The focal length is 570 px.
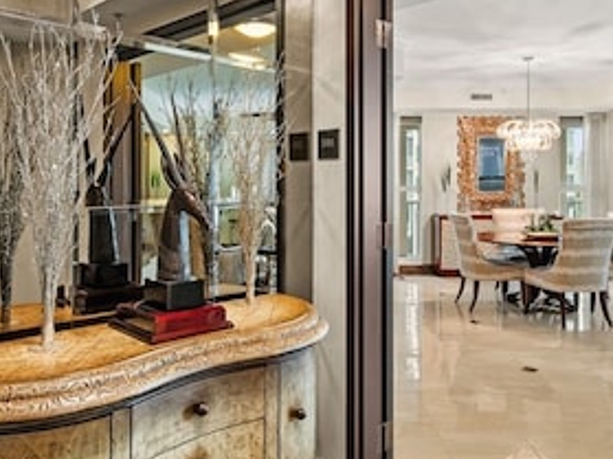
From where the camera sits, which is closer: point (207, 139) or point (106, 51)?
point (106, 51)

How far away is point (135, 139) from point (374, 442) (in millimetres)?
1659

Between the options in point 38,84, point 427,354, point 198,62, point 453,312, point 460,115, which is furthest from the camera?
point 460,115

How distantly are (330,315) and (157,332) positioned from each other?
1065 mm

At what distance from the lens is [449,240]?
898cm

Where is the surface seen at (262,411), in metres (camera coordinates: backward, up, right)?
(-1.86, -0.57, -0.14)

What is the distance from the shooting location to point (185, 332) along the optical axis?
1.71m

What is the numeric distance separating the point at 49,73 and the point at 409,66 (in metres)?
5.90

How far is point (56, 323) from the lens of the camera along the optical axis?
1.82m

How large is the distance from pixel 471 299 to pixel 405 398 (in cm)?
338

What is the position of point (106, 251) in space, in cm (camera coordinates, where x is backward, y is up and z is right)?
(-199, -7, -69)

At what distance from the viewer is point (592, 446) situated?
3.14 m

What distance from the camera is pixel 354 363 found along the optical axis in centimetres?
250

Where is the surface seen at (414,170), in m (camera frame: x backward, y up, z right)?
(-9.24, 1.00, 1.78)

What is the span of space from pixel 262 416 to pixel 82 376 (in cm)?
66

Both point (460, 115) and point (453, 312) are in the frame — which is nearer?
point (453, 312)

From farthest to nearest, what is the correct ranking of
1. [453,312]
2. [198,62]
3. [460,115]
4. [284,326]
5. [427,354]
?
[460,115] > [453,312] > [427,354] > [198,62] > [284,326]

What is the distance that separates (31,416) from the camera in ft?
4.32

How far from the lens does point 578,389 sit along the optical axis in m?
3.97

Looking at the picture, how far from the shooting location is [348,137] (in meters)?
2.45

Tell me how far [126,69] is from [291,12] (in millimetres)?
903

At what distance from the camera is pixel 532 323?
5.77 m

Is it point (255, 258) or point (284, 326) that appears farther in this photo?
point (255, 258)
